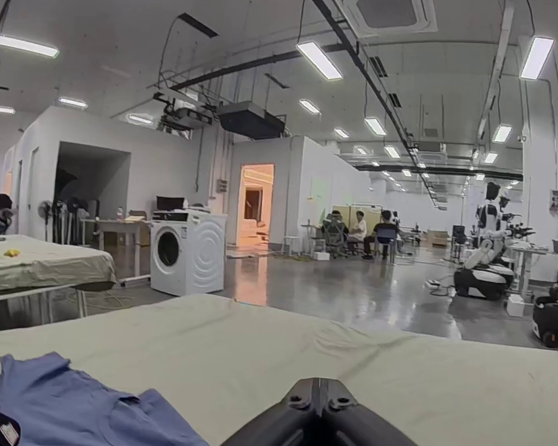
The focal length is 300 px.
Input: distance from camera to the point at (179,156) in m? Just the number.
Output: 8.00
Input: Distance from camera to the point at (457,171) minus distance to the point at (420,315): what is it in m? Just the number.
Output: 3.87
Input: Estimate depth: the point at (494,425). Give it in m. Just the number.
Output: 0.36
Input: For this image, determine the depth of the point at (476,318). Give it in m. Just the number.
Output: 2.53
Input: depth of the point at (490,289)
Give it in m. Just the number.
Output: 3.22
